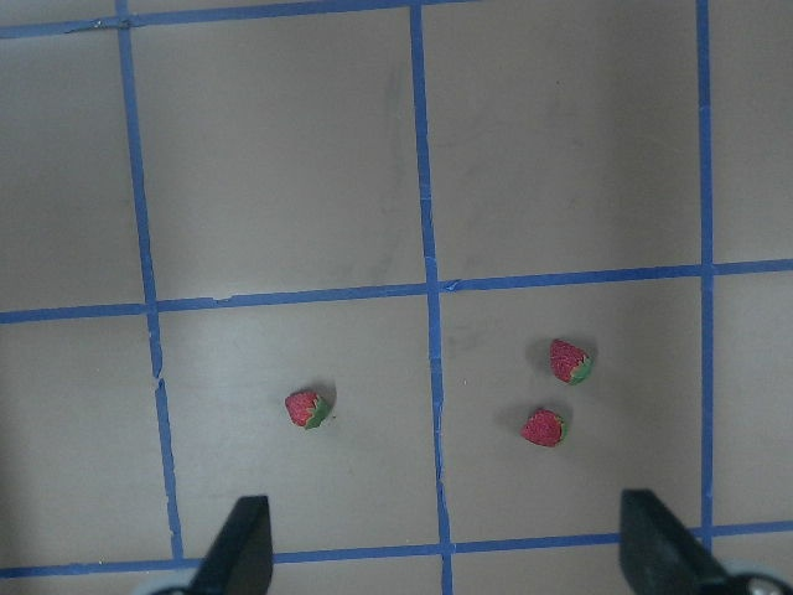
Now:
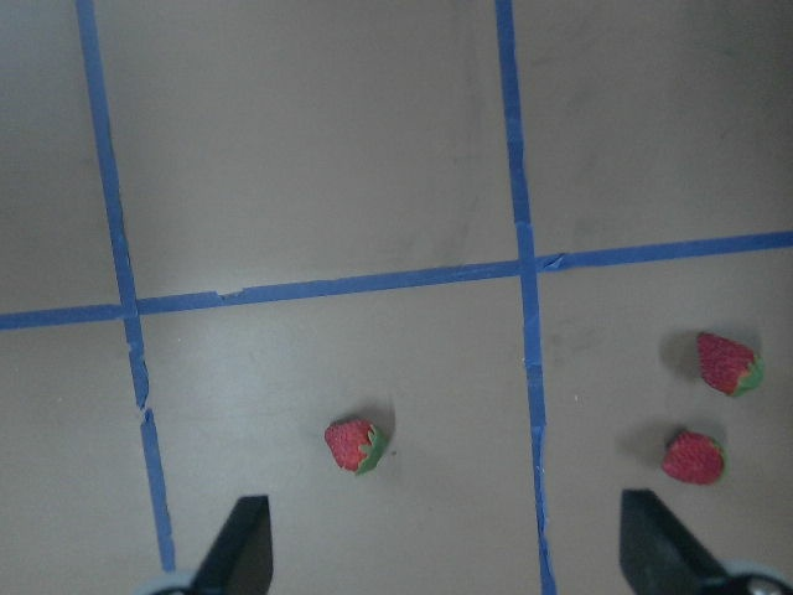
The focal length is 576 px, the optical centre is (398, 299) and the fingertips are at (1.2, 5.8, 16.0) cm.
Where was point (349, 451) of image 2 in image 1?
[300, 412]
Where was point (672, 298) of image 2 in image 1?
[534, 314]
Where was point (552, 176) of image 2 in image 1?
[450, 225]
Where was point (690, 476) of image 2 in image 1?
[540, 440]
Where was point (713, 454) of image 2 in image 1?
[555, 425]
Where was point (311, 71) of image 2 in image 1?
[286, 145]
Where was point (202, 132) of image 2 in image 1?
[208, 185]
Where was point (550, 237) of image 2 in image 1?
[449, 268]
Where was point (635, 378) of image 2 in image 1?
[506, 370]
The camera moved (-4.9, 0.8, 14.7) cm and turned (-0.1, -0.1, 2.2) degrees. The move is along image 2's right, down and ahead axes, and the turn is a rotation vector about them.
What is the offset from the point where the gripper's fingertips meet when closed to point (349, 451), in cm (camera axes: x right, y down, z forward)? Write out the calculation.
In image 1: (300, 412)
Lens distortion: small
With the camera's turn undone = (300, 412) rotated by (0.1, 0.1, -2.2) degrees = (305, 415)
Shift in x = 305 - 349 = -44 px
Pixels from centre = 305 - 398 = -93 px
Depth = (focal length * move right - pixels from centre * move ahead) / shift = (576 * (-4.9) - (-93) * 14.7) / (-44) = (-2822.4 - (-1367.1)) / (-44) = -1455.3 / (-44) = 33.1 cm
Right of the camera = (x - centre x) * depth / focal length = (349 - 398) * 33.1 / 576 = -2.8 cm
Down from the camera = (y - centre y) * depth / focal length = (451 - 299) * 33.1 / 576 = 8.7 cm
From the fingertips = (right, down, depth) - fingertips = (-2.8, 8.7, 33.1) - (1.2, 5.8, 16.0) = (-4.0, 2.9, 17.1) cm
Would closing now pinch that exact spot? no
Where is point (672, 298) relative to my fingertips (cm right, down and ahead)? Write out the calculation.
In image 1: (534, 314)
Lens distortion: small
With the camera's turn undone = (534, 314) rotated by (0.1, 0.1, -2.2) degrees = (536, 308)
Shift in x = 536 - 672 = -136 px
Pixels from centre = 536 - 398 = 138 px
Depth = (focal length * move right - pixels from centre * move ahead) / shift = (576 * (-4.9) - 138 * 14.7) / (-136) = (-2822.4 - 2028.6) / (-136) = -4851 / (-136) = 35.7 cm
Right of the camera = (x - centre x) * depth / focal length = (672 - 398) * 35.7 / 576 = 17.0 cm
Down from the camera = (y - centre y) * depth / focal length = (298 - 299) * 35.7 / 576 = -0.1 cm
From the fingertips = (right, down, depth) - fingertips = (17.0, -0.1, 35.7) - (1.2, 5.8, 16.0) = (15.8, -5.9, 19.7) cm
Would closing now pinch that exact spot? no
